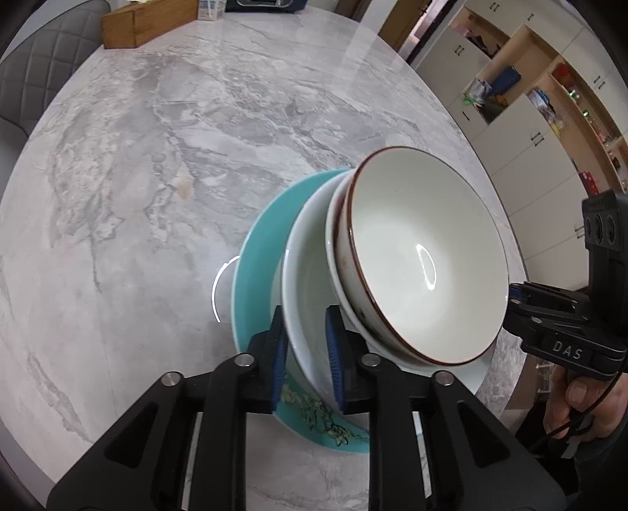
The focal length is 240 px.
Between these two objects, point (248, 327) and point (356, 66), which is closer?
point (248, 327)

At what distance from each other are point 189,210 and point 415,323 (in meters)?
0.184

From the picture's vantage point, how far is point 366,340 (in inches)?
3.71

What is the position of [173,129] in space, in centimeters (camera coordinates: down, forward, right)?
(-12.8, 20.3, -13.9)

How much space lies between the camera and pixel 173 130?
7.98 inches

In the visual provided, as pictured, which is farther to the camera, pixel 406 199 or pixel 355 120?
pixel 355 120

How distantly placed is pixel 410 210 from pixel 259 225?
0.302 ft

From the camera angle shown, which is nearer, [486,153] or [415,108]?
[415,108]

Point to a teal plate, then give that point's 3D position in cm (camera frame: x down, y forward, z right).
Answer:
(255,271), at (1.0, 13.7, -2.9)

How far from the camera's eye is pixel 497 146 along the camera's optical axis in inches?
64.19

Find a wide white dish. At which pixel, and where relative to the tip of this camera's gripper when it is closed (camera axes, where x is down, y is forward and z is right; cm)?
[302, 275], offset (-2.5, -2.4, -0.2)

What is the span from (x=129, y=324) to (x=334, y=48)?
22.31 inches

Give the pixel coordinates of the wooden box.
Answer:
(145, 23)

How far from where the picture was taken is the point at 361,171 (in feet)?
0.338

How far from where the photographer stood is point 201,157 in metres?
0.201

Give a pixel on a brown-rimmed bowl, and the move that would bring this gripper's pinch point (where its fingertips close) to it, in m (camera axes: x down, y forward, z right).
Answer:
(424,256), offset (-0.033, 0.012, 0.075)

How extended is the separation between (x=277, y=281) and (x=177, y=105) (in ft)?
0.789

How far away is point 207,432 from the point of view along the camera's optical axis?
4.6cm

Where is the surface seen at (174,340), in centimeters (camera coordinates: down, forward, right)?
(6.1, 14.6, -9.3)

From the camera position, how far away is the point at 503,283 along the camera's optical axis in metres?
0.112

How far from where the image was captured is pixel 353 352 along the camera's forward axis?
8.2 centimetres
